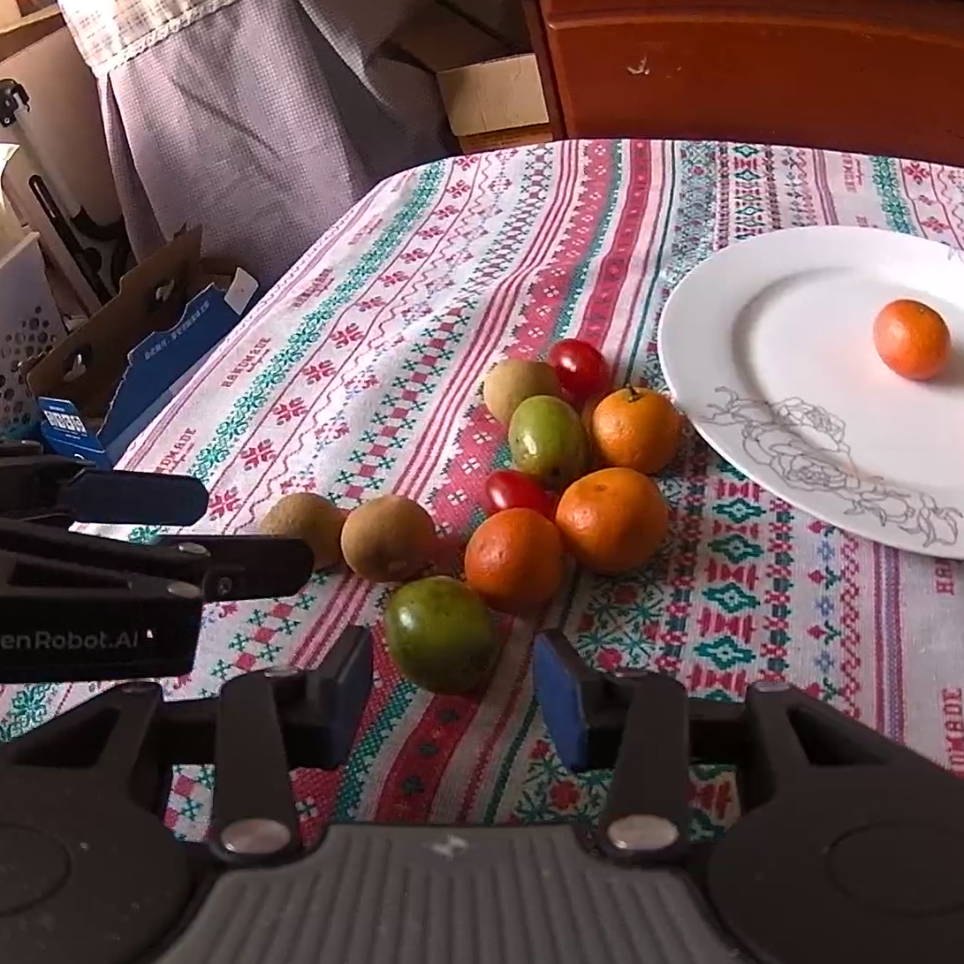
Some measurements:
> Straight-line distance, the green fruit located at [439, 626] to the cherry tomato located at [581, 370], in centimeters?
12.3 cm
> Straight-line distance, the bright orange located at [611, 518] to the white plate located at [773, 366], in centimeters?
11.1 cm
> Find the true width of the green fruit located at [439, 626]. Answer in centimeters.
2.8 cm
> Width across the bright orange located at [611, 518], please. Answer in centimeters.
3.1 cm
> Of the bright orange located at [611, 518] and the white plate located at [773, 366], which lies nearer to the camera?
the bright orange
